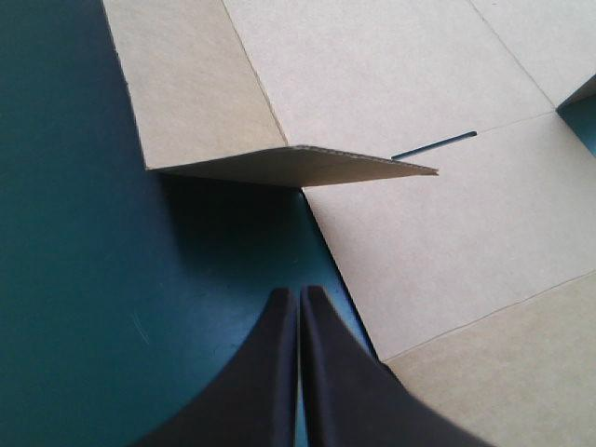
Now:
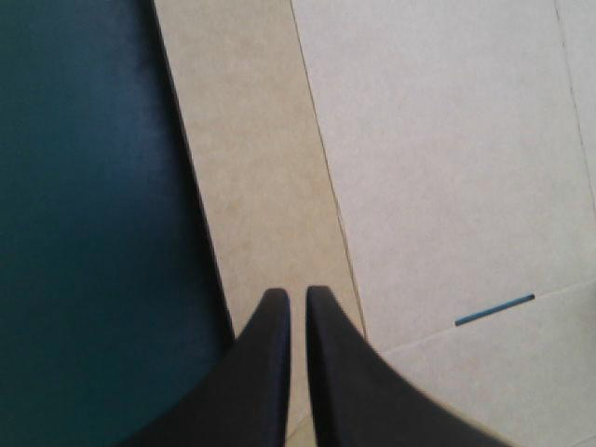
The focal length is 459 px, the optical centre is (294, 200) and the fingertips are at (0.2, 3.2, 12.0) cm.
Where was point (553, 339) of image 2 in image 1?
[513, 168]
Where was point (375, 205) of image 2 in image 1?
[293, 75]
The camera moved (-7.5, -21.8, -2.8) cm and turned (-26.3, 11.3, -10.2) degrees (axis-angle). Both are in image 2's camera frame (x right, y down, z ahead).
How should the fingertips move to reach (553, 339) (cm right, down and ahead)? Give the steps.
Same point in image 1: (513, 168)
Lens distortion: small
Corrected for the turn = (513, 168) rotated by (26.3, -11.3, 10.2) degrees = (451, -19)
Shift in y = -19 - 339 = -358 px
Pixels from centre = -19 - 200 = -219 px
Depth = (focal length × move down - pixels from centre × move ahead) / shift = (459 × (-21.8) - (-219) × (-2.8)) / (-358) = (-10006.2 - 613.2) / (-358) = -10619.4 / (-358) = 29.7 cm
Right of the camera ≈ 16.6 cm
Down from the camera ≈ 8.8 cm
From the fingertips = (right, down, depth) - fingertips = (16.6, 8.8, 29.7) - (0.2, 3.2, 12.0) = (16.4, 5.6, 17.7) cm
Would the fingertips close on that exact spot? no
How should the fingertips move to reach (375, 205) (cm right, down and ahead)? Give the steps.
Same point in image 1: (293, 75)
Lens distortion: small
Corrected for the turn = (293, 75) rotated by (26.3, -11.3, 10.2) degrees = (239, -218)
Shift in y = -218 - 205 = -423 px
Pixels from centre = -218 - 200 = -418 px
Depth = (focal length × move down - pixels from centre × move ahead) / shift = (459 × (-21.8) - (-418) × (-2.8)) / (-423) = (-10006.2 - 1170.4) / (-423) = -11176.6 / (-423) = 26.4 cm
Right of the camera = (x - centre x) × depth / focal length = (375 - 294) × 26.4 / 459 = 4.7 cm
Down from the camera = (y - centre y) × depth / focal length = (205 - 200) × 26.4 / 459 = 0.3 cm
From the fingertips = (right, down, depth) - fingertips = (4.7, 0.3, 26.4) - (0.2, 3.2, 12.0) = (4.5, -2.9, 14.4) cm
Would the fingertips close on that exact spot? no
